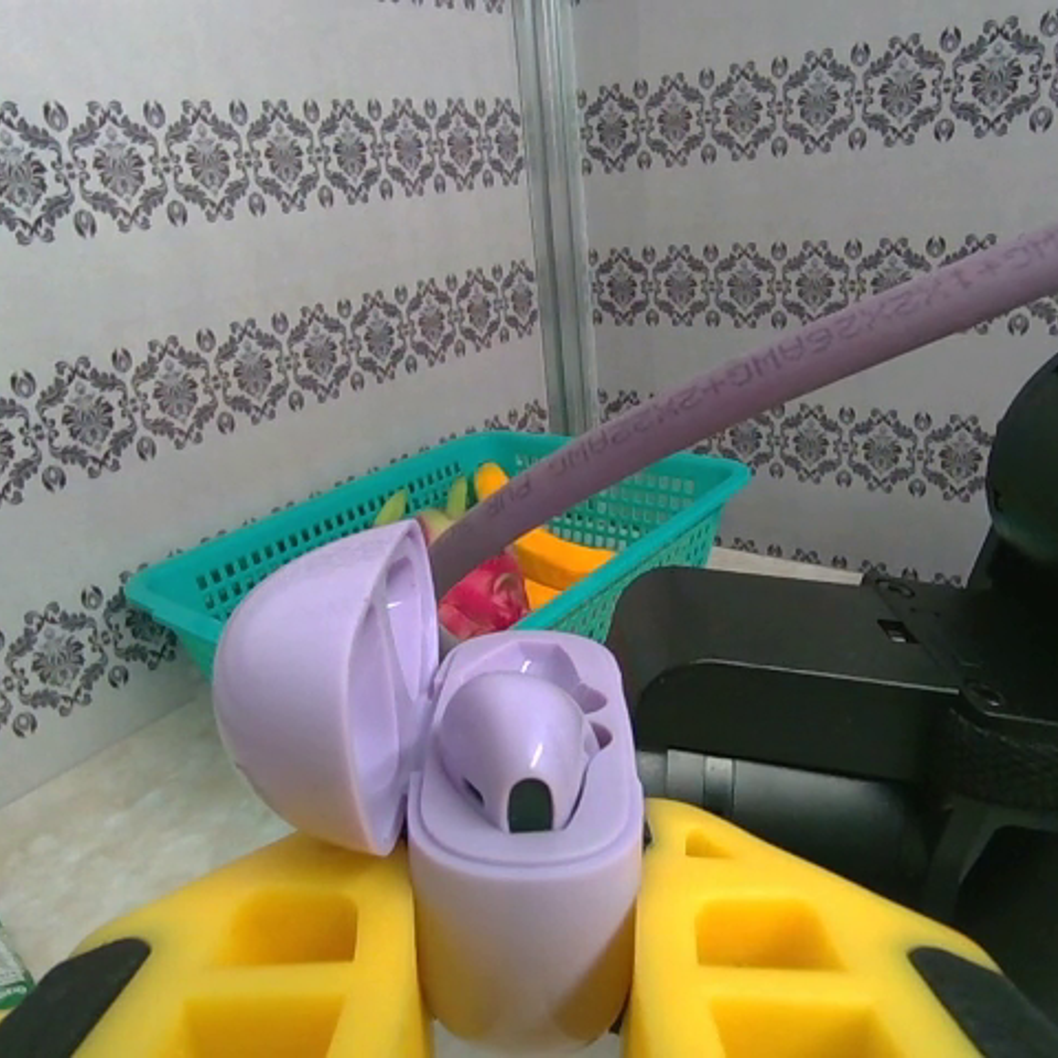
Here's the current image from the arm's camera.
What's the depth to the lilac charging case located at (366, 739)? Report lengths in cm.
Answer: 7.1 cm.
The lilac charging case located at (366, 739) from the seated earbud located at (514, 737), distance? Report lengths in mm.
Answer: 12 mm.
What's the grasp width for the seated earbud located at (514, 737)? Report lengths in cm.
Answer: 1.4 cm.
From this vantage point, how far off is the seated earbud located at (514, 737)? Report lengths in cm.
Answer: 7.0 cm.
